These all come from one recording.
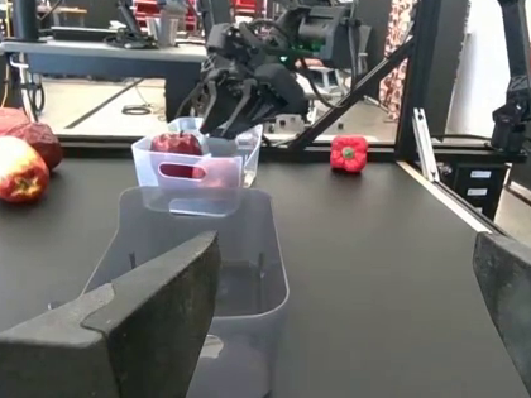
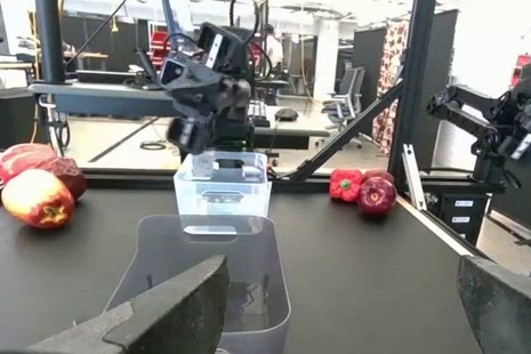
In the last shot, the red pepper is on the right.
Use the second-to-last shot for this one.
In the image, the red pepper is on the right.
